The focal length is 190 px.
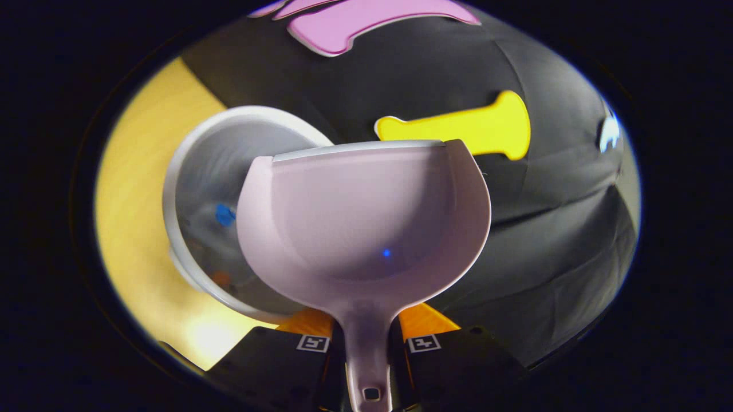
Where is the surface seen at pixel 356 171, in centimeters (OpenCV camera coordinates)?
(-1.1, -4.3, 17.5)

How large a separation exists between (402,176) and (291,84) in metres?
0.31

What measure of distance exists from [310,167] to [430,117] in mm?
227

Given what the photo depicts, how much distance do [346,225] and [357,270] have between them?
48 millimetres

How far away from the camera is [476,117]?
0.23m

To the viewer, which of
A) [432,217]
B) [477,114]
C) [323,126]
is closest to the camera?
[432,217]

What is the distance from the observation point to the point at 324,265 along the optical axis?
0.527 feet

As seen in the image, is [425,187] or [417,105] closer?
[425,187]

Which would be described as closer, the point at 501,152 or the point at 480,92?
the point at 480,92

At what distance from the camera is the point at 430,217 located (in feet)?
0.54

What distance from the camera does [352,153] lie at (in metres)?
0.17

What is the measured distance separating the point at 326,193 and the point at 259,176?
77mm

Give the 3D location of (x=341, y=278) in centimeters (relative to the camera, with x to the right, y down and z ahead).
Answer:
(-2.4, 7.1, 15.6)

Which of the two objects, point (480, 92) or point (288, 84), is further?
point (288, 84)

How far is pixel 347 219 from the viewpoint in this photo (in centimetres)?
16.9

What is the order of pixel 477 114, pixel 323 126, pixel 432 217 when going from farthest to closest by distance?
pixel 323 126
pixel 477 114
pixel 432 217

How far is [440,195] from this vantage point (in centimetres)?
16.7

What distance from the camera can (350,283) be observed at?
0.15 m

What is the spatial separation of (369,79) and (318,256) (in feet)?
0.99

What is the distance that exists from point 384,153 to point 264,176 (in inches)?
5.09

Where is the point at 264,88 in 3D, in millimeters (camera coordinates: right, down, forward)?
(-218, -295, 256)

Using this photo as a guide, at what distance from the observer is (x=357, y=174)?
0.573 ft

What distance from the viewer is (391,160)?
0.568 feet
